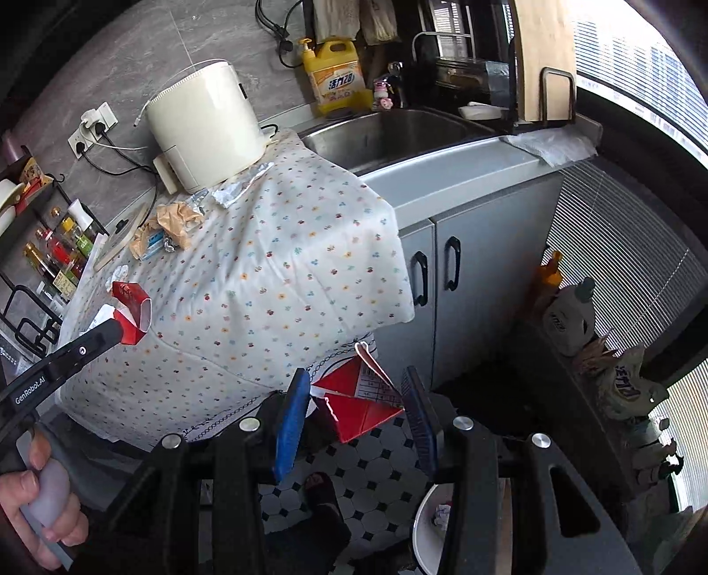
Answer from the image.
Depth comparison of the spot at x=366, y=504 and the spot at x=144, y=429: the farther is the spot at x=366, y=504.
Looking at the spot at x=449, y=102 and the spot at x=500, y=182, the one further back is the spot at x=449, y=102.
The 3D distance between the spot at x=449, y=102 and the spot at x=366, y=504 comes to 128.3 cm.
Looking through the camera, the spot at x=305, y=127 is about 59.3 cm away.
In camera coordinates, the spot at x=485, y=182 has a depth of 31.1 cm.
